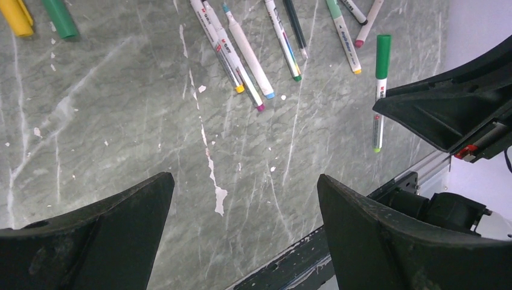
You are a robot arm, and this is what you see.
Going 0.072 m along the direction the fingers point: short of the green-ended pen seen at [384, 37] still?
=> Yes.
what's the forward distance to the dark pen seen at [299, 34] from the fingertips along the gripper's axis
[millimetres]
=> 234
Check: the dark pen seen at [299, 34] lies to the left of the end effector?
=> No.
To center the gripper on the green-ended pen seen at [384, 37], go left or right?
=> right
